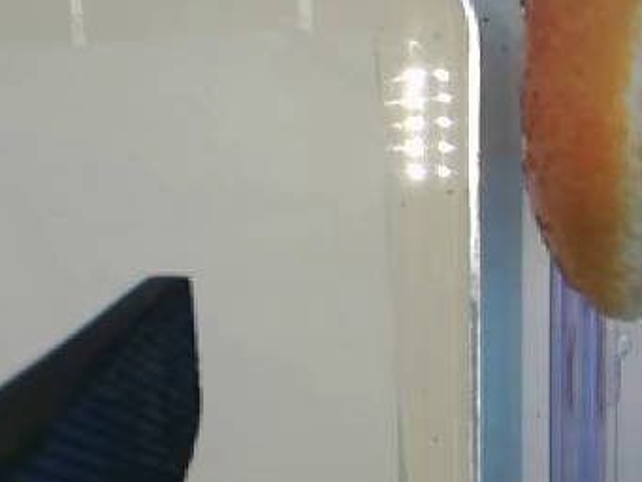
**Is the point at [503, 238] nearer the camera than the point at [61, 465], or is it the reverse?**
The point at [61, 465].

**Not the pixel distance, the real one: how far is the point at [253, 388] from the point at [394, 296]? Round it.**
5 cm.

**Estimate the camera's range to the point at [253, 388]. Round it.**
29 cm.

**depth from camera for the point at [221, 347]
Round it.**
29 cm.

